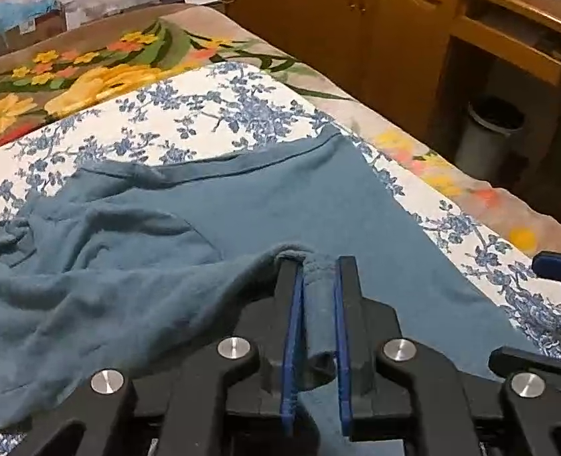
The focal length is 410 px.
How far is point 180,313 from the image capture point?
0.16m

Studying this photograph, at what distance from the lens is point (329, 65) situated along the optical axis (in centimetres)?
160.3

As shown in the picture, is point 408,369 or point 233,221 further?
point 233,221

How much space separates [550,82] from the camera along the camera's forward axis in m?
0.92

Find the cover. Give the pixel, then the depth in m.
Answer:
(516,313), 0.241 m

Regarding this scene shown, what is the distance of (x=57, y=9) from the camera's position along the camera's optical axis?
4.720ft

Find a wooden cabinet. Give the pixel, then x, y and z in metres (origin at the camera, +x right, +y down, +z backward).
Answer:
(366, 7), at (0.298, -0.782, -1.302)

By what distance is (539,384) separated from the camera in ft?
0.21

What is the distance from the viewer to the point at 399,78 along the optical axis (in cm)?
136.3

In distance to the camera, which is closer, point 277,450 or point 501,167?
point 277,450

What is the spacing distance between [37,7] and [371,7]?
146.0 centimetres

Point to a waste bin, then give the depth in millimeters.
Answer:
(489, 134), 1370 millimeters

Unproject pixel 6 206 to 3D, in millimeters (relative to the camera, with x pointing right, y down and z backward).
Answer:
(-237, -9, -299)

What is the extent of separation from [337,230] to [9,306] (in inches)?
9.16

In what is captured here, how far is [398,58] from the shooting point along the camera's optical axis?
1319mm

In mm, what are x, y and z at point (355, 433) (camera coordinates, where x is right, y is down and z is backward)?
(13, 39, -70)

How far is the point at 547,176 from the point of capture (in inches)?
28.62

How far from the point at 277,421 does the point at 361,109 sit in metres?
0.89

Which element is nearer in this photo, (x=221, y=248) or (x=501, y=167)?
(x=221, y=248)

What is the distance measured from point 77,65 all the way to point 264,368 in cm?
121.0
